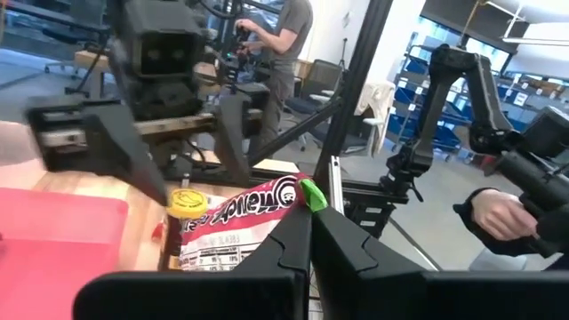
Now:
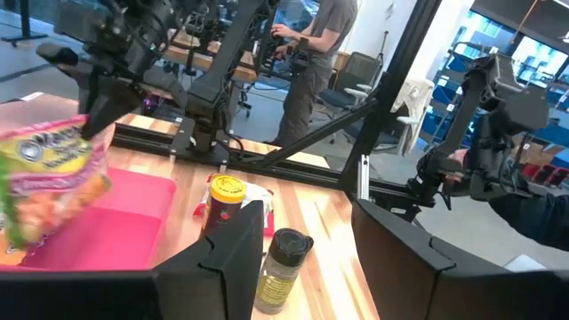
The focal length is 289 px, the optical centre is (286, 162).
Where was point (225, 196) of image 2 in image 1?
[182, 211]
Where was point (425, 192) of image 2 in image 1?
[398, 189]
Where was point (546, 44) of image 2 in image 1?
[489, 44]
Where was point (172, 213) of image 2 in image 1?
[126, 237]
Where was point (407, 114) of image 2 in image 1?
[372, 115]
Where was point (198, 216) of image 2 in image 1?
[157, 237]
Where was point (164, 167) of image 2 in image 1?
[118, 187]
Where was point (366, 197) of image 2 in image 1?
[340, 199]
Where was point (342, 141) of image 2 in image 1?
[313, 148]
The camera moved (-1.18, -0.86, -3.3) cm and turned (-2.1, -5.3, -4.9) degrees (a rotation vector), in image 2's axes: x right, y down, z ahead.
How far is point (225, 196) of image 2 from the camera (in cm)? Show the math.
Same point in image 1: (182, 211)
Lens distortion: small
Without the rotation = (182, 211) rotated by (2.1, 5.3, 4.9) degrees = (209, 191)
Shift in x = 209 - 225 = -16 px
Pixels from centre = 209 - 286 = -77 px
Depth = (focal length × move right - pixels from centre × move ahead) / shift = (289 × (-1.18) - (-77) × (-3.3)) / (-16) = (-341.02 - 254.1) / (-16) = -595.12 / (-16) = 37.2 cm
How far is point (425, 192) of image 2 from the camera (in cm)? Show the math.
Same point in image 1: (398, 189)
Lens distortion: small
Without the rotation = (398, 189) rotated by (2.1, 5.3, 4.9) degrees = (427, 190)
Shift in x = 427 - 425 = 2 px, too small to triangulate
Depth ≈ 78.1 cm
